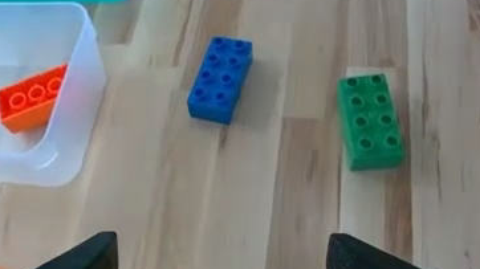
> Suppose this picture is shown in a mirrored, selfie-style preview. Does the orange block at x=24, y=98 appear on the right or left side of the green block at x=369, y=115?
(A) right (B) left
A
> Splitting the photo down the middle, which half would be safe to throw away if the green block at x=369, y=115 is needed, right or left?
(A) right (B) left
B
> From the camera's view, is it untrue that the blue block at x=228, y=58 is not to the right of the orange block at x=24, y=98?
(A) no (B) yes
B
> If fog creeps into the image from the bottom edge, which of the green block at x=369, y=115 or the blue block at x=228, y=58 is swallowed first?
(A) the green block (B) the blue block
A
